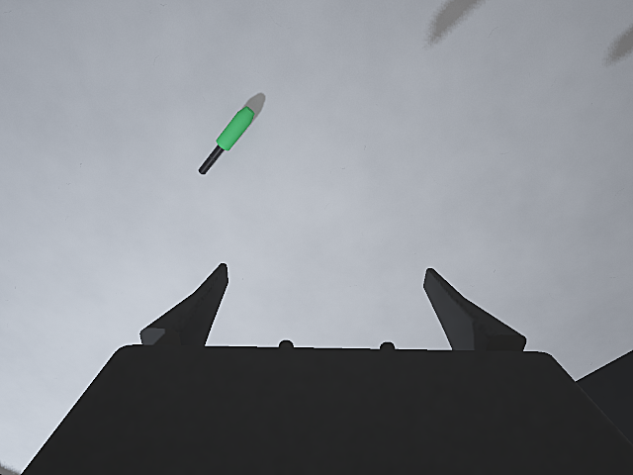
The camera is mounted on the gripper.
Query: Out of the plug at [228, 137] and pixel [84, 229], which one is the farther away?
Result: Of the two, the plug at [228, 137] and pixel [84, 229], the farther is pixel [84, 229].
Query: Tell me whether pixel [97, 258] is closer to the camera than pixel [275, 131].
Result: no
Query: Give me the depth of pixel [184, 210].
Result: The z-distance from the camera to pixel [184, 210] is 27.9 centimeters.
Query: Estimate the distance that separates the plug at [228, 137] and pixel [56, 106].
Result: A string stretched from the plug at [228, 137] to pixel [56, 106] would measure 13.9 centimeters.
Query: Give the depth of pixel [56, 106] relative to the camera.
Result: From the lens, pixel [56, 106] is about 24.7 centimeters away.
